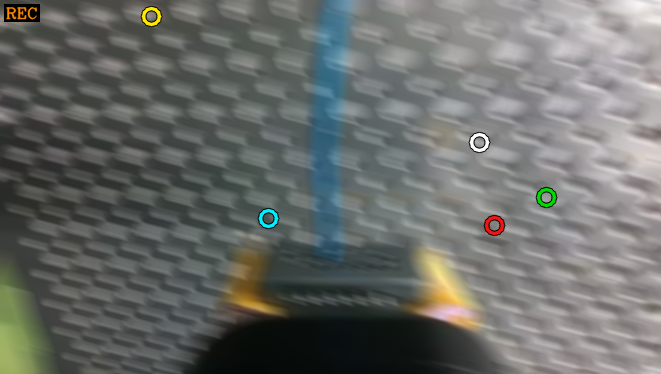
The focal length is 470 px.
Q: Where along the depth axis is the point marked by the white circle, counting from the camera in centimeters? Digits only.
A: 18.5
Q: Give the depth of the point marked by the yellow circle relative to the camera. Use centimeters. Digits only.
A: 18.7
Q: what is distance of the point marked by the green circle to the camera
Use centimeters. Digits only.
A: 19.2
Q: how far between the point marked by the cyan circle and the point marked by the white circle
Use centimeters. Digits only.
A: 9.8
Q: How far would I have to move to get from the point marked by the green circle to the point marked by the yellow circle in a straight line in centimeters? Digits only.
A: 17.4
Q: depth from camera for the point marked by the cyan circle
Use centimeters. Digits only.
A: 21.8
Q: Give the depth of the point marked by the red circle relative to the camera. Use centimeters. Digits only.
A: 20.0
